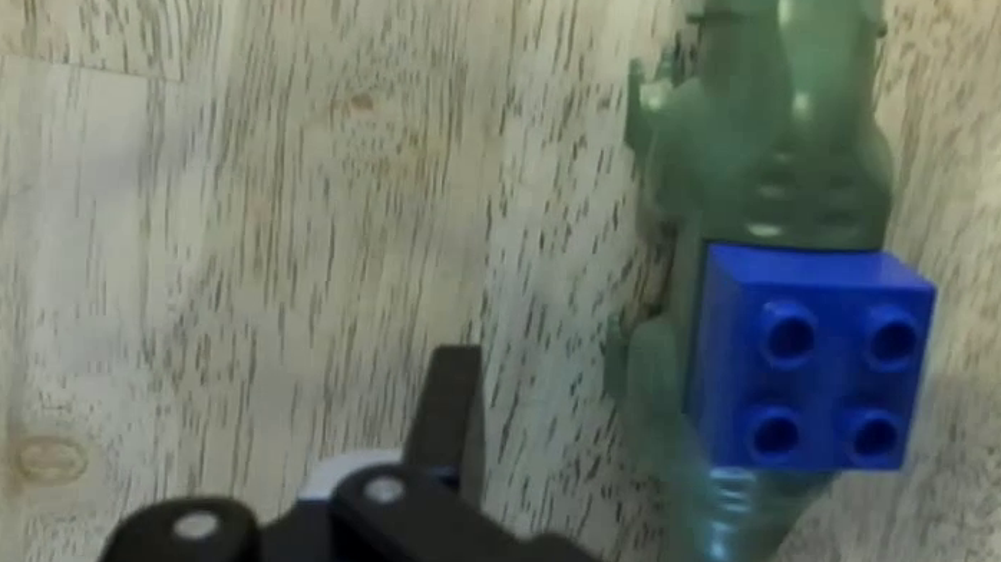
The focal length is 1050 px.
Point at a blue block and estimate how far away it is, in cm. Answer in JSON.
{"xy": [815, 363], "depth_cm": 16.5}
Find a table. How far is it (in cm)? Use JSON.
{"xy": [294, 162], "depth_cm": 22.0}
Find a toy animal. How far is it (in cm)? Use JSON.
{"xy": [782, 109], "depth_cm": 17.3}
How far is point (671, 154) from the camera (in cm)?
18.7
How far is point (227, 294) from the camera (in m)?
0.226
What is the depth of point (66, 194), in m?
0.218
